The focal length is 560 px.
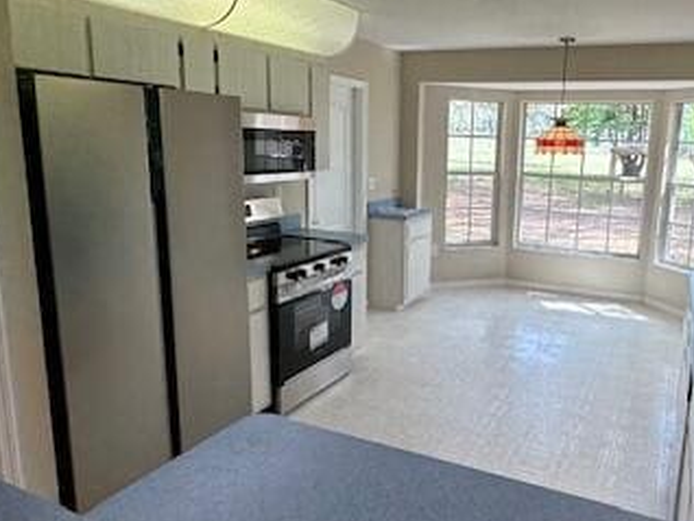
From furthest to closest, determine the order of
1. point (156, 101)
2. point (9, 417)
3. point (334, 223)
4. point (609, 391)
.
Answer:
point (334, 223) → point (609, 391) → point (156, 101) → point (9, 417)

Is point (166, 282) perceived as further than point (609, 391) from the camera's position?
No

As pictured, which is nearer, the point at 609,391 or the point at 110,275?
the point at 110,275

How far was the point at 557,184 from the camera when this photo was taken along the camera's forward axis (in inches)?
223

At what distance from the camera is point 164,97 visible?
244cm

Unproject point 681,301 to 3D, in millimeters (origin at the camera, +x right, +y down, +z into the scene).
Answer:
(3159, 387, 4829)

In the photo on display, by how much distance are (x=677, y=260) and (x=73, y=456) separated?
5015 millimetres

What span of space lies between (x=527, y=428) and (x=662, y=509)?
88 centimetres

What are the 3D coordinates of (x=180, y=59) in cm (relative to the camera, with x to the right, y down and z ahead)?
(-81, -103, 300)

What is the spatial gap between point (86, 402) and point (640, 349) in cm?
376

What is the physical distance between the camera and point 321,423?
130 inches

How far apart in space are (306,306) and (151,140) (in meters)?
1.36

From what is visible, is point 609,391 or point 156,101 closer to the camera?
point 156,101

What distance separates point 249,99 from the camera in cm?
338

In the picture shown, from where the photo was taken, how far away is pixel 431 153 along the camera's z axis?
5.76 meters

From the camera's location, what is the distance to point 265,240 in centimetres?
386

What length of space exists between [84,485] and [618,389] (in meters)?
3.02

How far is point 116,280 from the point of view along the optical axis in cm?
236

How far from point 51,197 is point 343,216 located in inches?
128

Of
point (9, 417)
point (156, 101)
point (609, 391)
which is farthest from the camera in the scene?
point (609, 391)

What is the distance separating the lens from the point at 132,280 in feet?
7.95

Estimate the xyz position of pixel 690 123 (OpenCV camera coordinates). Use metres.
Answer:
(3.19, -1.28, 4.69)

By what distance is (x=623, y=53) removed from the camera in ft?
14.4
